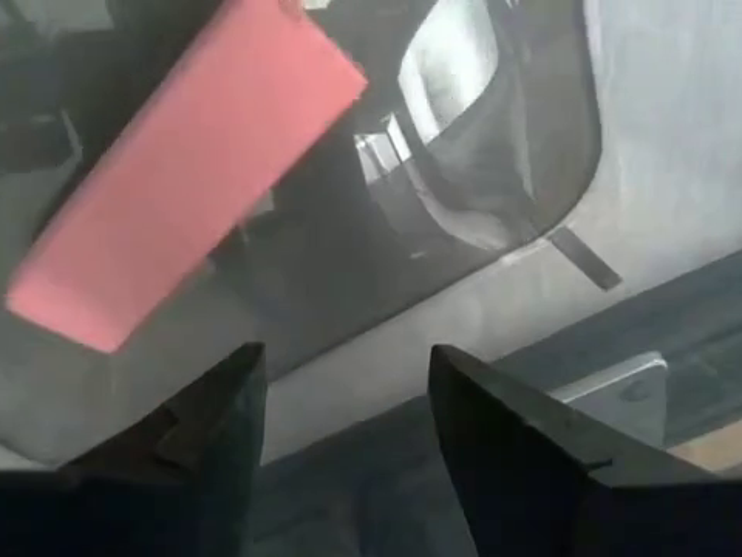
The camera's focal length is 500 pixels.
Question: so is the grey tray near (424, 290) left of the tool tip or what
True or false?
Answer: false

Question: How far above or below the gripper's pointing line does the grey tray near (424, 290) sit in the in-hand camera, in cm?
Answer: up: 0.4 cm

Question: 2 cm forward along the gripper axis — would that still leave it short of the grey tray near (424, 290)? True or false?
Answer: true

